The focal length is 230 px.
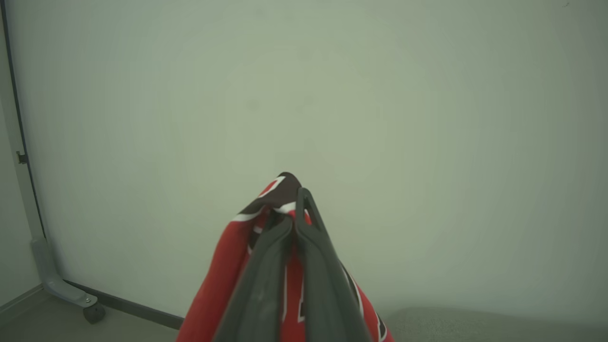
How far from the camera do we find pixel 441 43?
36.6 centimetres

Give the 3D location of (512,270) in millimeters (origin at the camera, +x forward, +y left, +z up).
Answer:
(440, -405, -162)

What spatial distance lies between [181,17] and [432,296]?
2.508 ft

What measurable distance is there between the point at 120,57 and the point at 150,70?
8.4cm

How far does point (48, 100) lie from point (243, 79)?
0.562 metres

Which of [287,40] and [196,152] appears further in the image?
[196,152]

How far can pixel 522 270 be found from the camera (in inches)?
17.13

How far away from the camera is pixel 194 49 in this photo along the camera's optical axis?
0.454 meters

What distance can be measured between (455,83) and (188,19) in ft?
1.645

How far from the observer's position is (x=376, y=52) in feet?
1.277

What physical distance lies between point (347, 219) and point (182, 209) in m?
0.403

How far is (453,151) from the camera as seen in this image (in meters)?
0.407

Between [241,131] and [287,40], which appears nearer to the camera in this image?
[287,40]

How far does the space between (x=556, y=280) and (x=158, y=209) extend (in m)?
0.888

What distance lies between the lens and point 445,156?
1.354 feet

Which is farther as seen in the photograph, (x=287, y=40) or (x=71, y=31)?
(x=71, y=31)

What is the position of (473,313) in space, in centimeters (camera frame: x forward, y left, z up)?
(43.4, -32.2, -24.0)

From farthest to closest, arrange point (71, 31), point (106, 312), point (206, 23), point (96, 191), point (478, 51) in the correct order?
point (106, 312) > point (96, 191) > point (71, 31) > point (206, 23) > point (478, 51)

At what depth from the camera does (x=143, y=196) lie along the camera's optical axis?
23.08 inches

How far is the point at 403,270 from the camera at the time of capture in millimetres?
492

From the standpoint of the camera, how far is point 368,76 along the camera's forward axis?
15.85 inches

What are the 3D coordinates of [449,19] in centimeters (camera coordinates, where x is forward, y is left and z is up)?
(35.4, -22.6, 26.5)

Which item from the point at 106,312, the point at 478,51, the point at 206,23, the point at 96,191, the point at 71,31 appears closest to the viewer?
the point at 478,51
